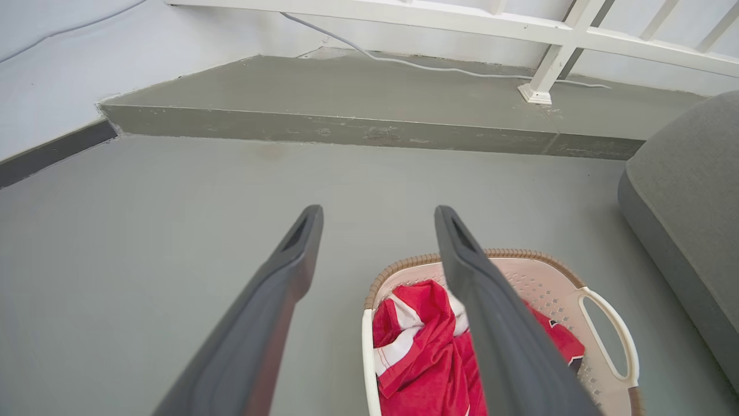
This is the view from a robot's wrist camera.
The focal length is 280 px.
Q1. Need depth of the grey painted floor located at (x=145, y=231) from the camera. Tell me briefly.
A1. I'd say 47.5 centimetres.

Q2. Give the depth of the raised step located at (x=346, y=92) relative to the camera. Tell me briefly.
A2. I'd say 67.1 centimetres.

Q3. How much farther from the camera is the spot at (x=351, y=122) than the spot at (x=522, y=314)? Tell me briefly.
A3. By about 55.1 centimetres.

